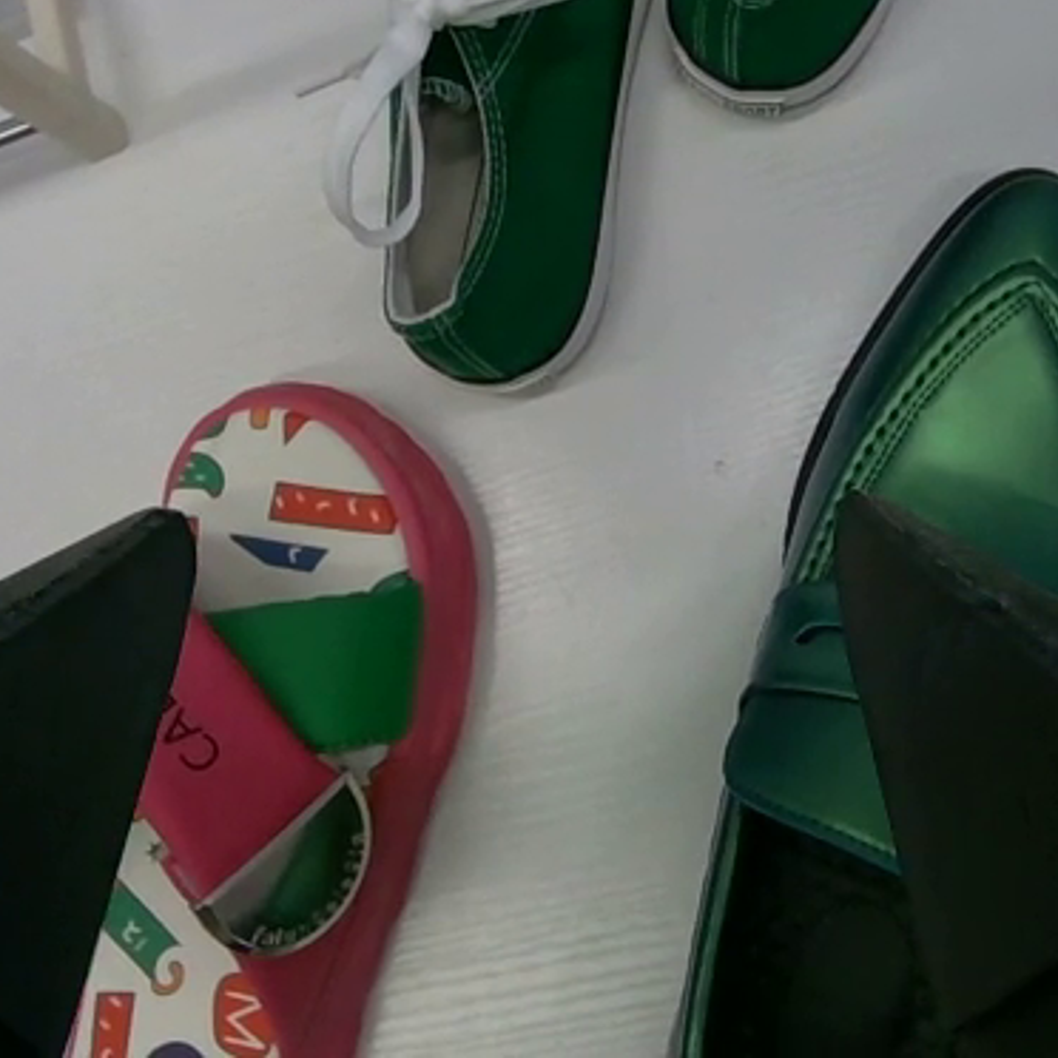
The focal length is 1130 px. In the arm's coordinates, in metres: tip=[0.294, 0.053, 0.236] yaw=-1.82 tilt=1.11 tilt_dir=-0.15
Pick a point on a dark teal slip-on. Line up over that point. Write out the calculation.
Dark teal slip-on: pixel (982, 410)
Where the gripper would land: (681, 590)
Gap right in the picture ≈ 0.086 m
Gap up in the picture ≈ 0.043 m
Picture right, in the arm's axes = (cos(yaw), sin(yaw)) = (cos(-1.82), sin(-1.82)) = (-0.247, -0.969)
Picture up, in the arm's axes = (-sin(yaw), cos(yaw)) = (0.969, -0.247)
Move = gap right * picture right + gap up * picture up = 0.086 * (-0.247, -0.969) + 0.043 * (0.969, -0.247) = (0.020, -0.094) m
Target = tip + move = (0.294, 0.053) + (0.020, -0.094) = (0.314, -0.041) m
Length of the move = sqrt(0.020^2 + (-0.094)^2) = 0.096 m
Lined up already (within 0.02 m)? 0.096 >= 0.02, so no
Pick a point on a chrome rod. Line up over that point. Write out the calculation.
Chrome rod: pixel (9, 132)
Where the gripper would land: (681, 590)
Gap right in the picture ≈ -0.234 m
Gap up in the picture ≈ 0.170 m
Picture right, in the arm's axes = (cos(yaw), sin(yaw)) = (cos(-1.82), sin(-1.82)) = (-0.247, -0.969)
Picture up, in the arm's axes = (-sin(yaw), cos(yaw)) = (0.969, -0.247)
Move = gap right * picture right + gap up * picture up = -0.234 * (-0.247, -0.969) + 0.170 * (0.969, -0.247) = (0.223, 0.185) m
Target = tip + move = (0.294, 0.053) + (0.223, 0.185) = (0.517, 0.238) m
Length of the move = sqrt(0.223^2 + 0.185^2) = 0.290 m
Lined up already (within 0.02 m)? 0.290 >= 0.02, so no
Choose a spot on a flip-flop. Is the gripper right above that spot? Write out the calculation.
Flip-flop: pixel (319, 701)
Where the gripper would land: (681, 590)
Gap right in the picture ≈ -0.093 m
Gap up in the picture ≈ -0.030 m
Picture right, in the arm's axes = (cos(yaw), sin(yaw)) = (cos(-1.82), sin(-1.82)) = (-0.247, -0.969)
Picture up, in the arm's axes = (-sin(yaw), cos(yaw)) = (0.969, -0.247)
Move = gap right * picture right + gap up * picture up = -0.093 * (-0.247, -0.969) + (-0.030) * (0.969, -0.247) = (-0.006, 0.098) m
Target = tip + move = (0.294, 0.053) + (-0.006, 0.098) = (0.288, 0.151) m
Length of the move = sqrt((-0.006)^2 + 0.098^2) = 0.098 m
Lined up (within 0.02 m)? 0.098 >= 0.02, so no
